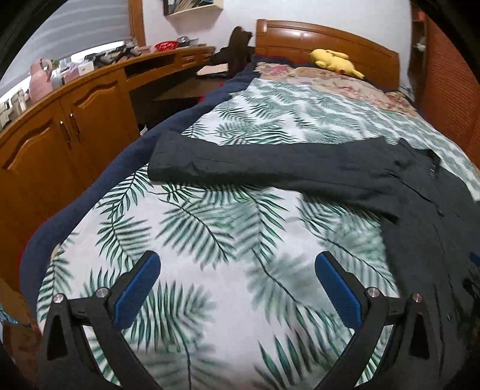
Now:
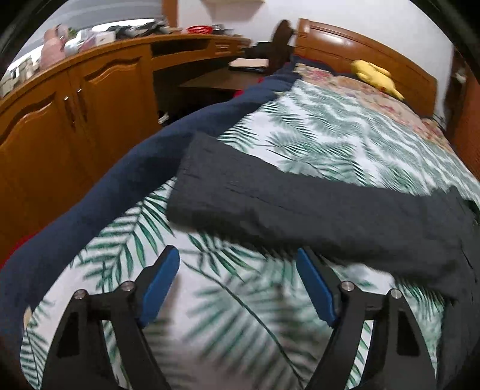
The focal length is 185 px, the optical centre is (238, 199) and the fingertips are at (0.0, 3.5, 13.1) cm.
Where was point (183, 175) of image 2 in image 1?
[155, 153]
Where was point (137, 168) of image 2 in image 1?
[130, 157]
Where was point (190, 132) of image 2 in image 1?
[160, 132]
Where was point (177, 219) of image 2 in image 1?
[154, 177]
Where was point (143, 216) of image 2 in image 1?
[135, 179]
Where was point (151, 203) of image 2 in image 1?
[139, 173]
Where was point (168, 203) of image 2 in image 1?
[148, 169]
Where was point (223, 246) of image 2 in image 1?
[181, 188]
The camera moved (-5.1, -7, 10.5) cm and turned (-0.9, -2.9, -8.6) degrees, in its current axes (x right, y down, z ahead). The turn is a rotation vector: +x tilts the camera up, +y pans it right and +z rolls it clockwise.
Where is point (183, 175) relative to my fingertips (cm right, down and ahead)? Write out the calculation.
Same point in image 1: (155, 153)
Lens distortion: too large to triangulate
Depth by eye: about 15.1 cm
Right of the camera: about -4.6 cm
Down from the camera: about -2.1 cm
From the fingertips = (right, down, depth) - fingertips = (-4.6, -2.1, 15.1) - (0.0, 3.5, 13.1) = (-4.6, -5.6, 2.0) cm
Between the fingers? no
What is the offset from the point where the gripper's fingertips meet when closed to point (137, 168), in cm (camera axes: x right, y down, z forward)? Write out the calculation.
Same point in image 1: (130, 157)
Lens distortion: too large to triangulate
Depth by eye: about 18.4 cm
Right of the camera: about -11.3 cm
Down from the camera: about -3.5 cm
From the fingertips = (right, down, depth) - fingertips = (-11.3, -3.5, 18.4) - (0.0, 3.5, 13.1) = (-11.3, -7.0, 5.3) cm
Between the fingers? no
